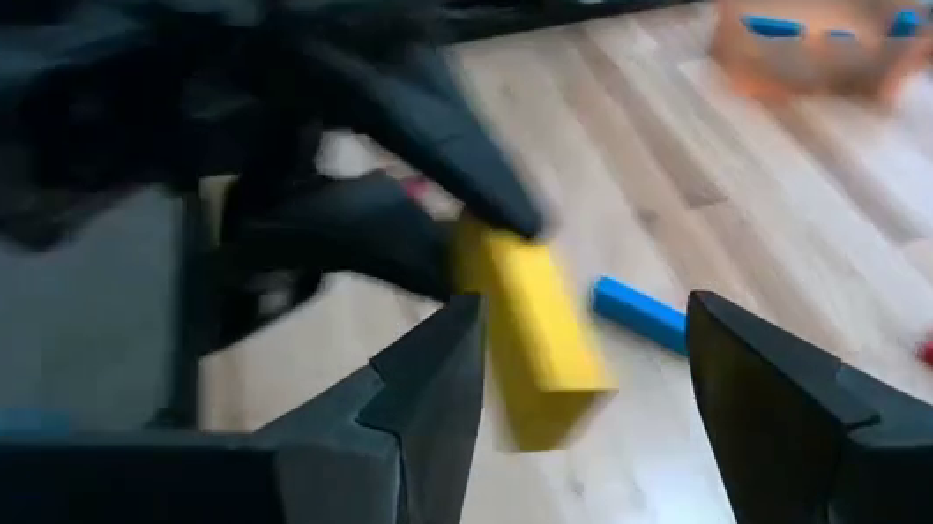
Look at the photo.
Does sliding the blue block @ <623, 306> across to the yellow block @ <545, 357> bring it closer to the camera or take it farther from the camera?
closer
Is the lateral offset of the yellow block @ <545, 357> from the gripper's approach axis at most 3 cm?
yes
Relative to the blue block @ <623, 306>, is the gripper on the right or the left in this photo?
left
